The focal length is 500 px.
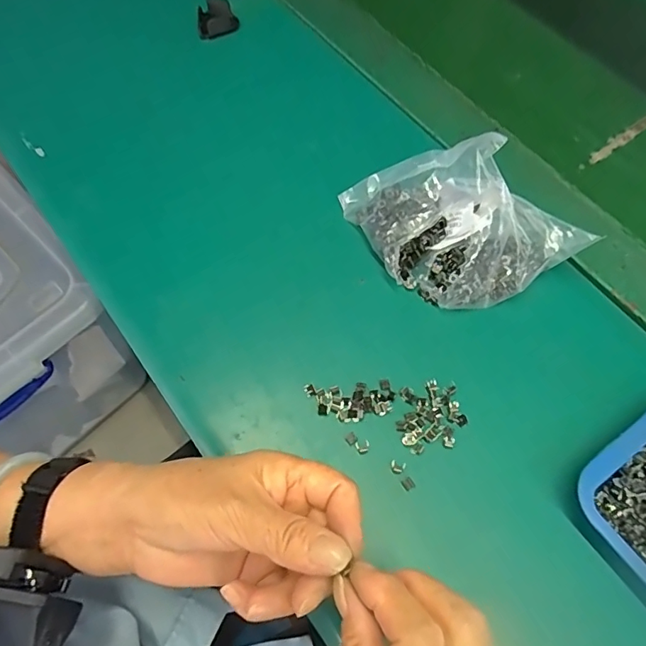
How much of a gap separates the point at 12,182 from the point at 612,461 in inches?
37.40

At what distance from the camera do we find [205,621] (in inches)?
14.18

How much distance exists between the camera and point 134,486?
0.781ft

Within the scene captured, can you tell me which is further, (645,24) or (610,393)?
(645,24)

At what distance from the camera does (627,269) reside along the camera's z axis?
37.8 centimetres

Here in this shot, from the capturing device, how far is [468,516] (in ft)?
1.101

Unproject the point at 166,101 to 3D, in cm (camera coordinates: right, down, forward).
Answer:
(-23.4, -32.9, 76.8)

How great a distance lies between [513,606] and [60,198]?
90.5cm

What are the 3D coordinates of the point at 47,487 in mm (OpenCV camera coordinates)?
(-143, 86, 254)

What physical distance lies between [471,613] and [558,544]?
16.5 cm

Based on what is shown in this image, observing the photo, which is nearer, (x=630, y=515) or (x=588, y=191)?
(x=630, y=515)

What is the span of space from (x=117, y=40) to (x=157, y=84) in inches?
3.11

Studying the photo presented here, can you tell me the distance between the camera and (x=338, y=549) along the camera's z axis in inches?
8.38

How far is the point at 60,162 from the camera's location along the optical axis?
0.808 m

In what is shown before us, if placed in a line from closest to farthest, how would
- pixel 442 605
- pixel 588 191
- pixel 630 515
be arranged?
pixel 442 605 → pixel 630 515 → pixel 588 191

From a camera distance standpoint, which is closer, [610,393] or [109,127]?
[610,393]

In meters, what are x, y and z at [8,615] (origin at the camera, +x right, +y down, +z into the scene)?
(-0.143, 0.133, 0.217)

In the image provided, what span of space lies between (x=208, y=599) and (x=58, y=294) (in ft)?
1.869

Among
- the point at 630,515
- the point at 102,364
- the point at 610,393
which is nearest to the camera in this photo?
the point at 630,515

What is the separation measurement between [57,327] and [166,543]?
0.635 m

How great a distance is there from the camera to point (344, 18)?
0.515 meters

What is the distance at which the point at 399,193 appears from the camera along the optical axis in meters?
0.382

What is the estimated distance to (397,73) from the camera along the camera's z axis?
478 millimetres
